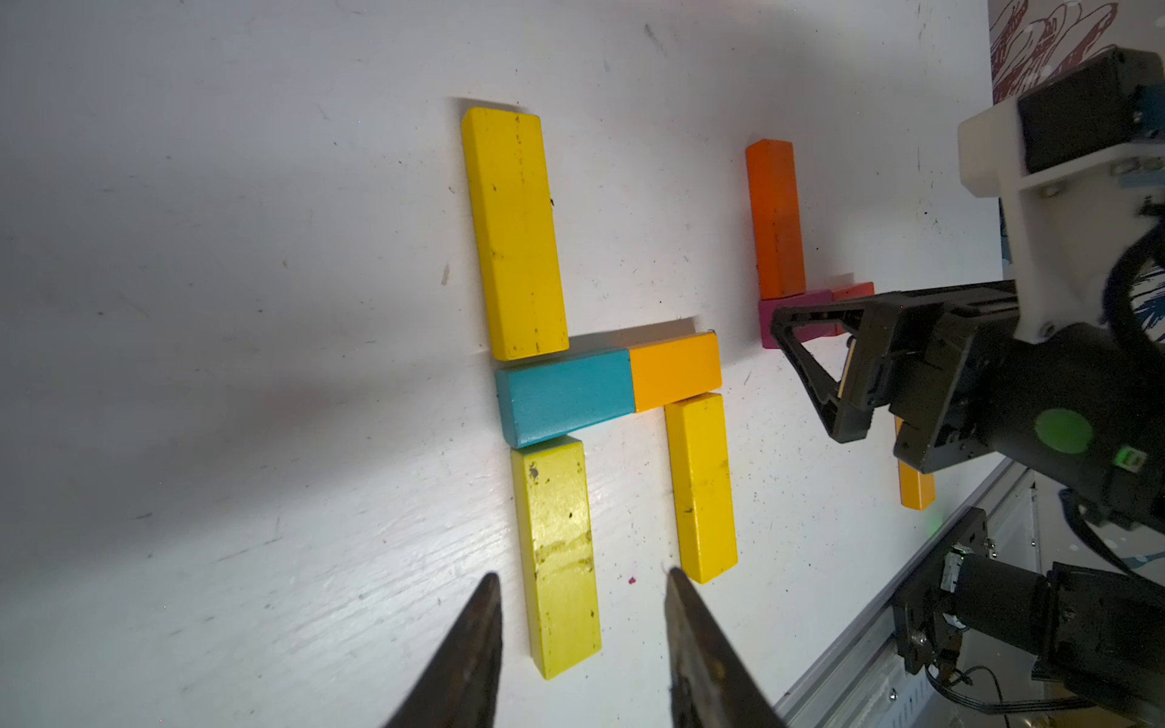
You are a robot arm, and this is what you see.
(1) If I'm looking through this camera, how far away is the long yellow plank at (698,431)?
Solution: 21.2 cm
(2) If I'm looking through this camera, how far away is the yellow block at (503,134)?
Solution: 15.7 cm
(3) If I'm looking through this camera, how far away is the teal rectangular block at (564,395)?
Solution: 17.1 cm
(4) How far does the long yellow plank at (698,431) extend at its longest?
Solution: 9.2 cm
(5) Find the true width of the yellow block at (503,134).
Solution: 3.1 cm
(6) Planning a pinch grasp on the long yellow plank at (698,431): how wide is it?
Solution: 3.1 cm
